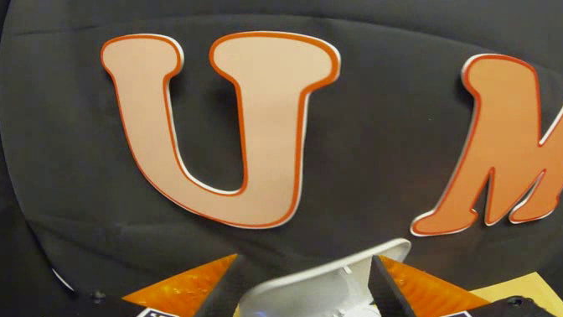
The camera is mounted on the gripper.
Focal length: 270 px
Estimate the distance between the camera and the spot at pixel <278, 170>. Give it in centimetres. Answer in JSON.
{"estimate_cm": 35.8}

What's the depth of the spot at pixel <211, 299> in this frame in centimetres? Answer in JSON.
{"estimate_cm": 9.9}

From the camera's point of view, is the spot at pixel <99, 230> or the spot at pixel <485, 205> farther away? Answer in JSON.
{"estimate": "spot at pixel <99, 230>"}

